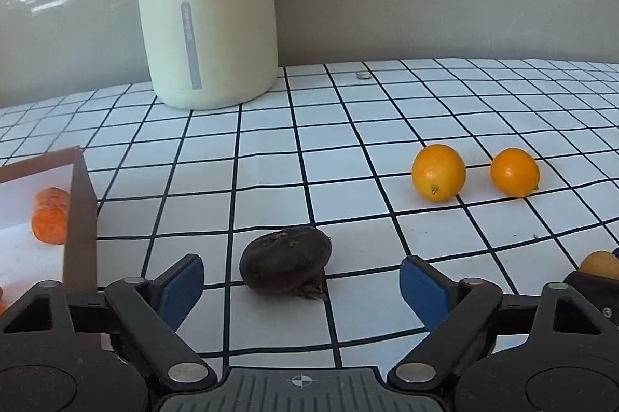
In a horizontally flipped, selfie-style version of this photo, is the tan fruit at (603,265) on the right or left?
left
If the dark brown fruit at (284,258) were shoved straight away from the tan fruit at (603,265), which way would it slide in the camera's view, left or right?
left
